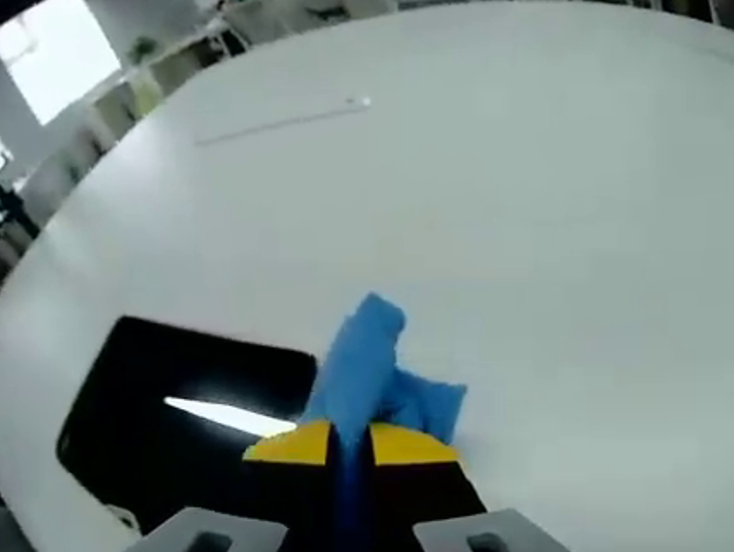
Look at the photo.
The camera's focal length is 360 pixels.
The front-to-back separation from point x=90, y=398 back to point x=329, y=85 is 27.7 cm.
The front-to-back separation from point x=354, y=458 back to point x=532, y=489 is 4.6 cm.
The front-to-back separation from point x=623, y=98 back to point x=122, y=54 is 329.9 cm.
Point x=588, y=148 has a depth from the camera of 27.5 cm.
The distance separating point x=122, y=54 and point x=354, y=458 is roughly 588.5 cm.
